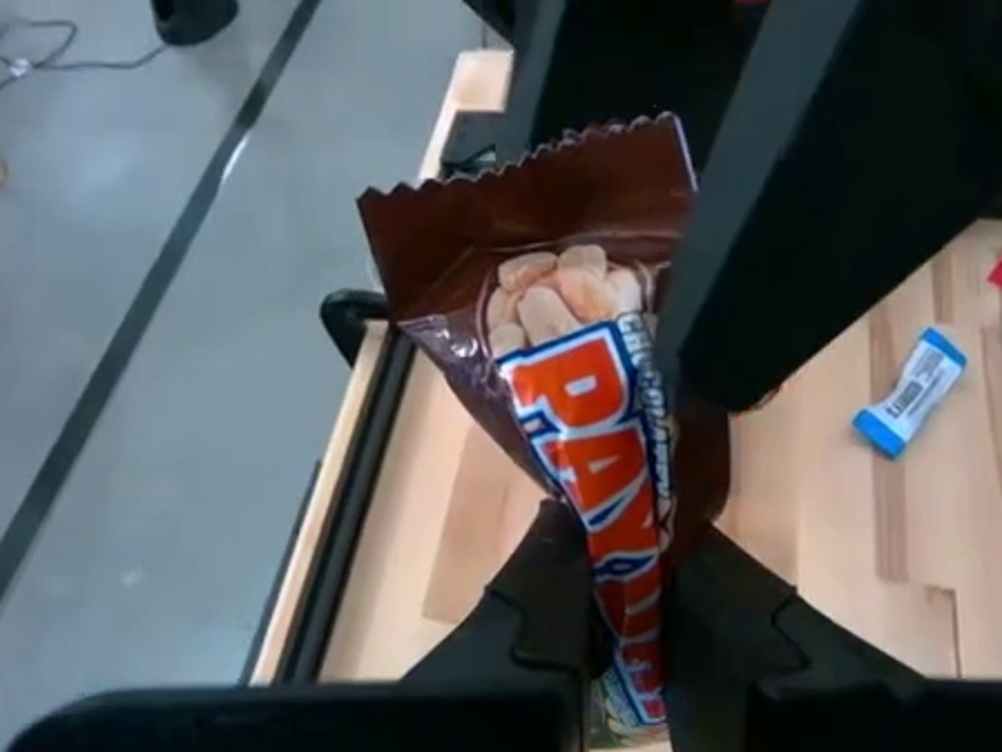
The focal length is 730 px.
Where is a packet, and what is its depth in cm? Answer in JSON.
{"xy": [521, 253], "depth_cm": 9.2}
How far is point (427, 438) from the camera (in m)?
0.496
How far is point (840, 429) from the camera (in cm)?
46.3
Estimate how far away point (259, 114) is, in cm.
201.0
